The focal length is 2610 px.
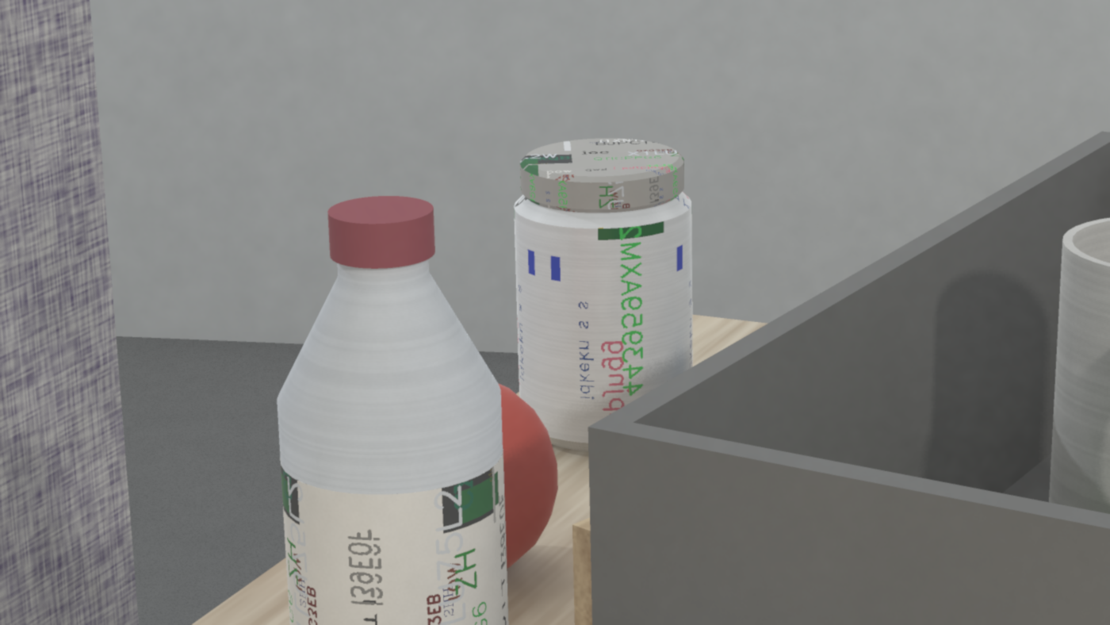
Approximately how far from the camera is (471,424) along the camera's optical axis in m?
0.737

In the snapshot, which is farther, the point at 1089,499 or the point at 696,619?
the point at 1089,499

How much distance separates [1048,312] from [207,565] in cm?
182.1

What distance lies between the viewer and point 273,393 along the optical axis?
3251 millimetres

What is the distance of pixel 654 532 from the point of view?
0.746m

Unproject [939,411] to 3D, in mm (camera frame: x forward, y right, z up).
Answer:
(942, 139, -36)

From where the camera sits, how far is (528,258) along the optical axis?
3.459 ft

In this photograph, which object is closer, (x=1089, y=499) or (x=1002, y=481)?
(x=1089, y=499)

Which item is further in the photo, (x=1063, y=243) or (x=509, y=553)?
(x=509, y=553)

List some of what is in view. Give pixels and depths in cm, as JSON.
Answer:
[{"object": "bottle", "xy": [391, 441], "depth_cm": 72.7}]

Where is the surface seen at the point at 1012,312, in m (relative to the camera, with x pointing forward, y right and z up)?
(0.989, 0.174, 0.000)

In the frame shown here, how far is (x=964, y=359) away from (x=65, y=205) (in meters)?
0.571

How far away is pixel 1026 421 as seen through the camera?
1.017 m

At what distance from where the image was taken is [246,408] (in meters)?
3.200

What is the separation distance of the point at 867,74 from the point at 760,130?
150 mm

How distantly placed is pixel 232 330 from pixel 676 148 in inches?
25.63

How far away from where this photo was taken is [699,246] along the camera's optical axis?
10.778 feet

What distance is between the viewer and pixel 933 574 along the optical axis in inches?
27.53
